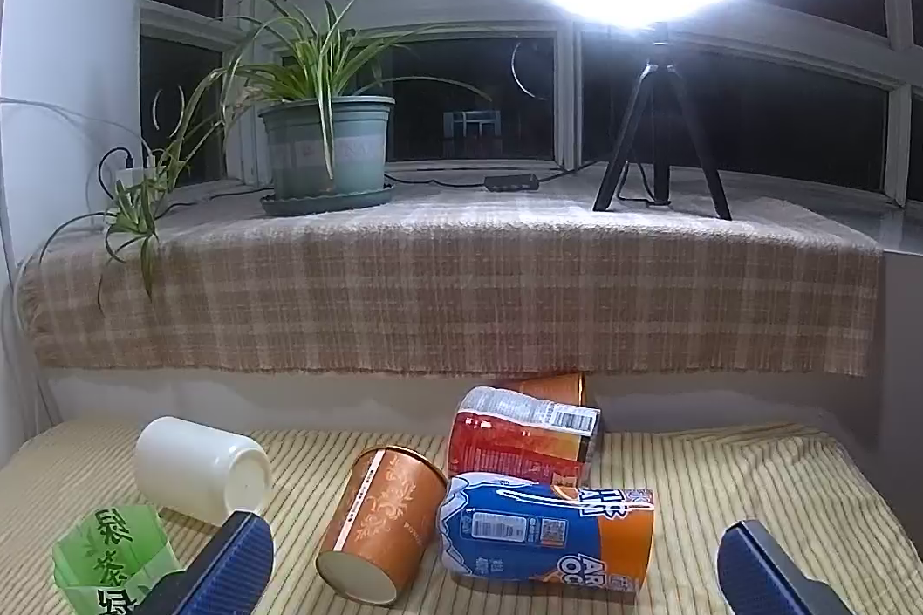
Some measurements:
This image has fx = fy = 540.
**Question:** To crop away whatever lies beyond the white cup at (198, 470), on the side opposite the orange paper cup at (382, 525), which edge of the image would you trim, right or left?
**Answer:** left

**Question:** From the camera's spot, on which side of the orange paper cup at (382, 525) should I tell someone to look for the white cup at (198, 470), right or left?
**Answer:** left

